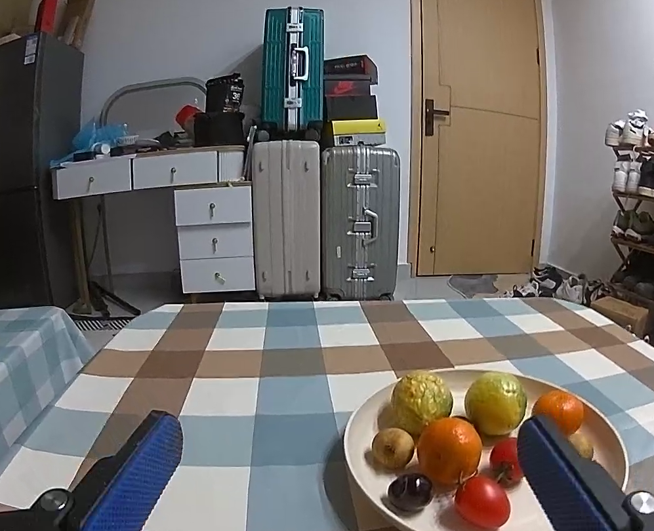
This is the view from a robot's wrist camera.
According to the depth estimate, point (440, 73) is 2.11 m from the camera.
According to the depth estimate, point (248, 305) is 0.57 m from the camera.
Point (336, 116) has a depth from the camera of 1.78 m.
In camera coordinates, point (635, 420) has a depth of 0.26 m.
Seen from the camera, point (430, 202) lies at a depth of 2.30 m.
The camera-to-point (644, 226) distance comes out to 1.34 m.
